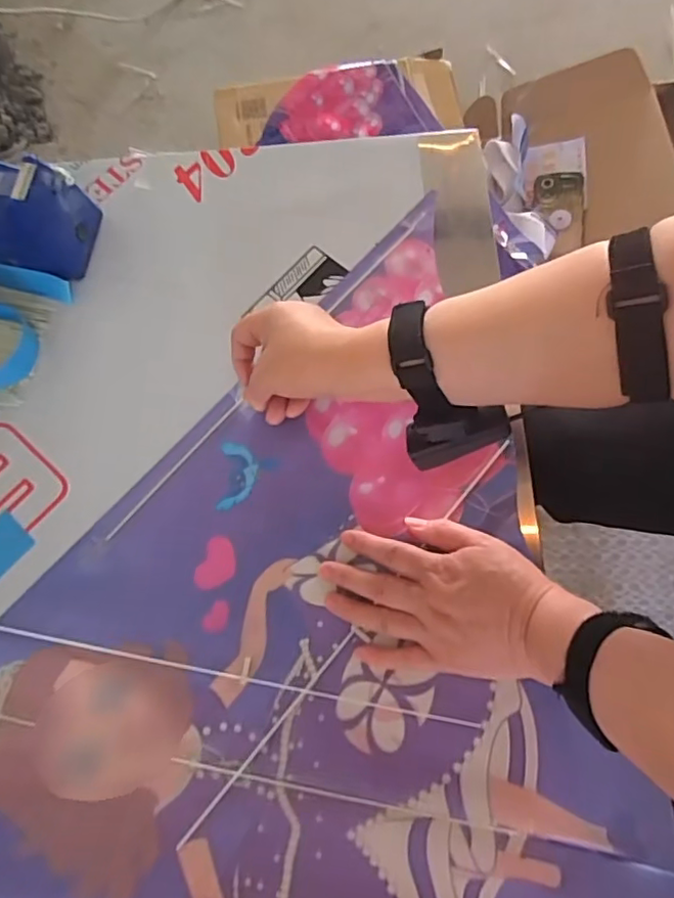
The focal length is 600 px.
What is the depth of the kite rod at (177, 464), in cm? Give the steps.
Endpoints: (97, 538), (241, 397)
Actual size ≈ 16.0 cm
Size in pixels = sqrt((241 - 97)^2 + (538 - 397)^2) = 202 px
Depth = focal length * actual size / size in pixels = 600 * 16.0 / 202 = 47.5 cm
